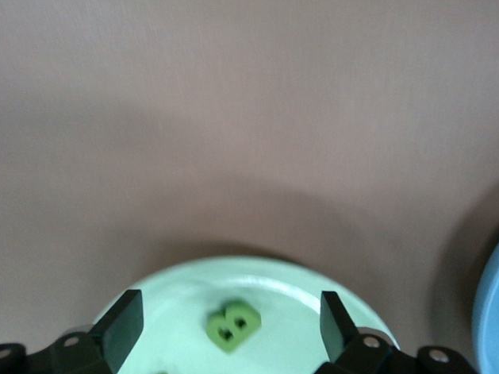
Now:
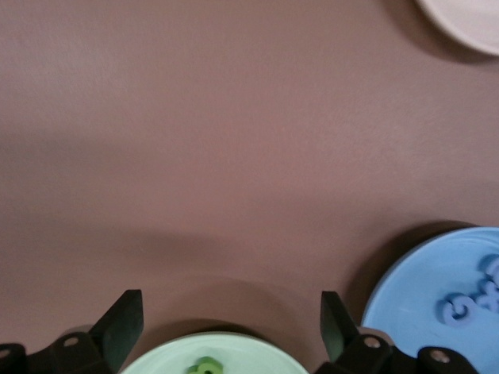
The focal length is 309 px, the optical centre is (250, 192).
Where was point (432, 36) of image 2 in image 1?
out of view
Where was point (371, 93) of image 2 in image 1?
out of view
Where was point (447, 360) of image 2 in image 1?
on the gripper
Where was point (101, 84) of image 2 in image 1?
out of view
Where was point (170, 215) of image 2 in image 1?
[206, 73]
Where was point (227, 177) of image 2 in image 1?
[300, 17]
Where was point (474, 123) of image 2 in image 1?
out of view
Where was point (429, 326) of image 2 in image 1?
out of view
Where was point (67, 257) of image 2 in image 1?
[48, 126]
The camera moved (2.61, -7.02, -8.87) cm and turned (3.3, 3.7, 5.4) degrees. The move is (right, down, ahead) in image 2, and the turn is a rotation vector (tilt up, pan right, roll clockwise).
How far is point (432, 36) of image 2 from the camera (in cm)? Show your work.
Same point in image 1: out of view, so can't triangulate
Depth by eye ≈ 24.5 cm
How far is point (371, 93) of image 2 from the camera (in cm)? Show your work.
Same point in image 1: out of view, so can't triangulate
Depth by eye ≈ 24.9 cm
